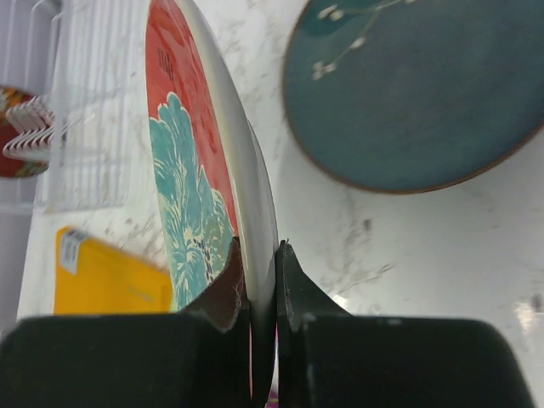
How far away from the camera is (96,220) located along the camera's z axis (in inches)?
21.48

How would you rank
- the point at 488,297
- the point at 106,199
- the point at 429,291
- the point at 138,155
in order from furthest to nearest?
the point at 106,199
the point at 138,155
the point at 429,291
the point at 488,297

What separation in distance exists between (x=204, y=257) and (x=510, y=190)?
223 mm

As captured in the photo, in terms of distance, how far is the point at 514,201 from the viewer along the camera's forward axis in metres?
0.23

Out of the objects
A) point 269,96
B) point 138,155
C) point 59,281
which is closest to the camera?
point 269,96

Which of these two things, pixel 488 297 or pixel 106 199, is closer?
pixel 488 297

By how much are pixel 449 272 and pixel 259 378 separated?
0.21m

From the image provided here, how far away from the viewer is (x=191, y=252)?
24.3cm

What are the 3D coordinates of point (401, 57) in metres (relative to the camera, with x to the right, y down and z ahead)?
(0.110, -0.123, 0.276)

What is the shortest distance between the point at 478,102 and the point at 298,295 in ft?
0.76

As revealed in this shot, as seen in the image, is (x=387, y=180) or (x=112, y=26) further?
(x=112, y=26)

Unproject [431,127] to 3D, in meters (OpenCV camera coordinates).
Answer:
(0.124, -0.060, 0.255)

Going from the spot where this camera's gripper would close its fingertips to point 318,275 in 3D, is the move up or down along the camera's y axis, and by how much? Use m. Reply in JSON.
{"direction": "down", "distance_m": 0.047}

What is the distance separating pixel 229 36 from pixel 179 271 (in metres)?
0.30

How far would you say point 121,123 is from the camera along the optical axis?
52.2cm

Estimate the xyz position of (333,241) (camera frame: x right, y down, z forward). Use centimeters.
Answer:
(5.9, 3.5, 31.1)

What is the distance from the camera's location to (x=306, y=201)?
0.33 metres

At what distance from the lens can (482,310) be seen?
242 millimetres

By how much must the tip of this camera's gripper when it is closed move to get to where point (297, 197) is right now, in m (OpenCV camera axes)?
(0.030, -0.028, 0.186)

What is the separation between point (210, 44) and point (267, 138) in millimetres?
256

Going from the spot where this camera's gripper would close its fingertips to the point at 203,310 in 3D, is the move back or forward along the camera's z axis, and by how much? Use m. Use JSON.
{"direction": "back", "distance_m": 0.072}

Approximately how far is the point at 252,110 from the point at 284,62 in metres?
0.09

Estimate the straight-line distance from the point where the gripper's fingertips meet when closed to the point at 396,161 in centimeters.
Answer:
15.2

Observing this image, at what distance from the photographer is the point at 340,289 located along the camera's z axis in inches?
11.96

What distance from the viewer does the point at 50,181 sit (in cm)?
65.1

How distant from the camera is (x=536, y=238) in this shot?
22.7 centimetres

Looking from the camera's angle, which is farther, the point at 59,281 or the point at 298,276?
the point at 59,281
